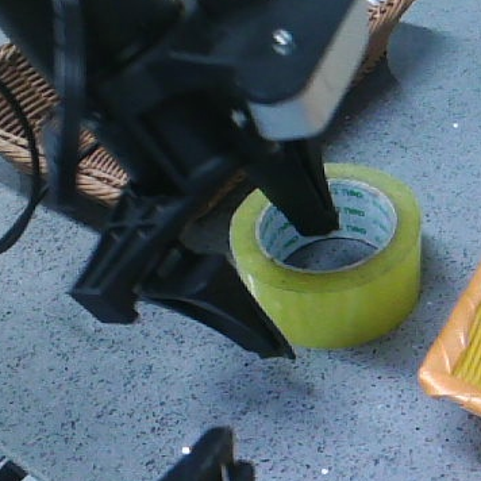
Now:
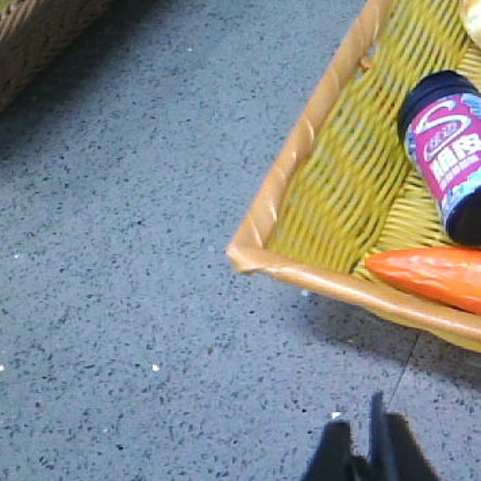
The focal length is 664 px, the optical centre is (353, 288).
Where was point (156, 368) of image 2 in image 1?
[325, 471]
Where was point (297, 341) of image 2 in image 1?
[462, 465]
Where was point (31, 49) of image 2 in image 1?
hidden
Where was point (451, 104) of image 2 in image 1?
out of view
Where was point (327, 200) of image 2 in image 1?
out of view
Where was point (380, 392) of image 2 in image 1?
out of view
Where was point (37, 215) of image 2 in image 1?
hidden
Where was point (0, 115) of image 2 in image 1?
[204, 217]
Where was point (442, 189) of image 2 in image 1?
out of view
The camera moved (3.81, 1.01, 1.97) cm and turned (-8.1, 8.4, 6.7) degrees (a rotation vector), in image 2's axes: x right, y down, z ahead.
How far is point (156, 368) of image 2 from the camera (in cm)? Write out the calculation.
Same point in image 1: (325, 471)
Lens distortion: small
With the camera's turn undone = (325, 471) rotated by (8.1, -8.4, -6.7) degrees = (244, 383)
Shift in x = 244 - 156 = 88 px
Pixels from centre = 244 - 353 = -109 px
Depth = (focal length * move right - pixels from centre * move ahead) / shift = (664 * 3.81 - (-109) * 1.97) / 88 = (2529.84 - (-214.73)) / 88 = 2744.57 / 88 = 31.2 cm
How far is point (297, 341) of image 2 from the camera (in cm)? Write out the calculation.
Same point in image 1: (462, 465)
Lens distortion: small
With the camera's turn undone = (462, 465) rotated by (8.1, -8.4, -6.7) degrees = (376, 358)
Shift in x = 376 - 297 = 79 px
Pixels from centre = 376 - 353 = 23 px
Depth = (focal length * move right - pixels from centre * move ahead) / shift = (664 * 3.81 - 23 * 1.97) / 79 = (2529.84 - 45.31) / 79 = 2484.53 / 79 = 31.4 cm
